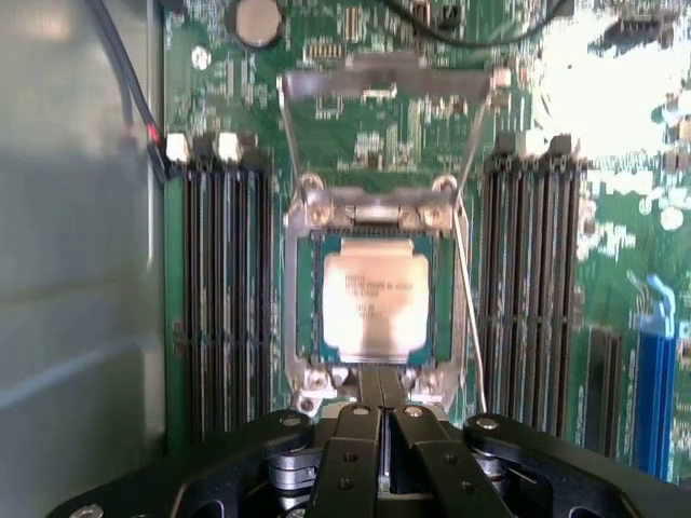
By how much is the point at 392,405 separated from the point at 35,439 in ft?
0.337

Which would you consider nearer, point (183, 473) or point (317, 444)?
point (183, 473)

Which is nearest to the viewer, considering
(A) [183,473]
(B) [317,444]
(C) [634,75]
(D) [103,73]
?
(A) [183,473]

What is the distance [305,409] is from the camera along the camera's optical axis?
18.6 cm

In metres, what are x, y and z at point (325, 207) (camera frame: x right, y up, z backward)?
(-0.008, 0.023, -0.176)

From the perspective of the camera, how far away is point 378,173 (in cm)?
17.9

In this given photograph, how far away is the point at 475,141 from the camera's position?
17.6cm

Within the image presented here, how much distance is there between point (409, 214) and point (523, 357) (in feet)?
0.253

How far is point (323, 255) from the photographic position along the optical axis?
0.176 m

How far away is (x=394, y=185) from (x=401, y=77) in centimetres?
6.5

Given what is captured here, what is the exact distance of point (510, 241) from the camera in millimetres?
174

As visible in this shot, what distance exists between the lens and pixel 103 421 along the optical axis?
0.152m

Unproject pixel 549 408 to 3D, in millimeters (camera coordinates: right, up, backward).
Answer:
(87, -62, -180)

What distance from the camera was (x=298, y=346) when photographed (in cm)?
18.4

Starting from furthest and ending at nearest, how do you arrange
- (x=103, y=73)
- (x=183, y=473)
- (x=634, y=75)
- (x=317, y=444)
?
1. (x=634, y=75)
2. (x=103, y=73)
3. (x=317, y=444)
4. (x=183, y=473)

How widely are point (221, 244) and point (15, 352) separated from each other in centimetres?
8.4

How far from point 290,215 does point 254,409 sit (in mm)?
87

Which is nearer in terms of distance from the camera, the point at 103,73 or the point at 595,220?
the point at 103,73

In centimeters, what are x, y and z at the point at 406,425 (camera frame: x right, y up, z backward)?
(1.5, -4.0, -10.5)

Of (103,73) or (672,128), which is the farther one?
(672,128)

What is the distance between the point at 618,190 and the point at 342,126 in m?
0.118

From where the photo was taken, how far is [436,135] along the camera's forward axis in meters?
0.177

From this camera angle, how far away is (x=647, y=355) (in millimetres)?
175
